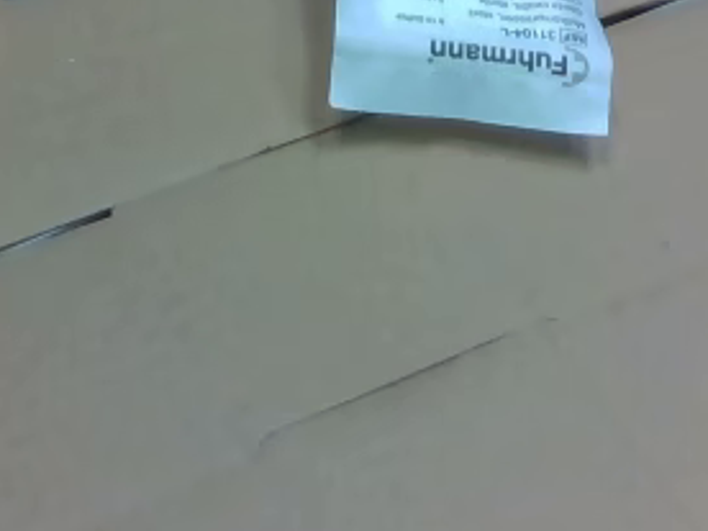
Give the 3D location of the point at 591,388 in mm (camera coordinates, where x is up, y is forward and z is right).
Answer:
(-28, 373, 55)

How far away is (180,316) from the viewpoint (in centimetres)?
36.8

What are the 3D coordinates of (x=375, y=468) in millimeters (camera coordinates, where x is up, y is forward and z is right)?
(-45, 352, 5)

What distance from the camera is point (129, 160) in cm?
39.3

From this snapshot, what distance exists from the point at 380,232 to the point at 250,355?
5.0cm

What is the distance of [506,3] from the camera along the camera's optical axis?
1.341 feet

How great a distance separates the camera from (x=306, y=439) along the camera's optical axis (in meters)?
0.353

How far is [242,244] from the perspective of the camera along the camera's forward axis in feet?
1.256

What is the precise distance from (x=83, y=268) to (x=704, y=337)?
0.149 metres

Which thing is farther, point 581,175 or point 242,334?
point 581,175

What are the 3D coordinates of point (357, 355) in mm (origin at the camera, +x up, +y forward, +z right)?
(-21, 369, 1)

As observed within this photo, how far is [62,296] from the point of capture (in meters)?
0.366

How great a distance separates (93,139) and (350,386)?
0.094 m

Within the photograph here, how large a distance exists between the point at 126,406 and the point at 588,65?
0.482ft

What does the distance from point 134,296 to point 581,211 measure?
0.381ft

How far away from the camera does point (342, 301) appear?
37.7 centimetres

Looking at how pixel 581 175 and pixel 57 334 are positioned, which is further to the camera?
pixel 581 175

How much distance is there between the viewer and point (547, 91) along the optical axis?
0.402 m

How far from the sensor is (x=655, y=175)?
0.416m

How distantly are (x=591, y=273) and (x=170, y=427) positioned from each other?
113 mm
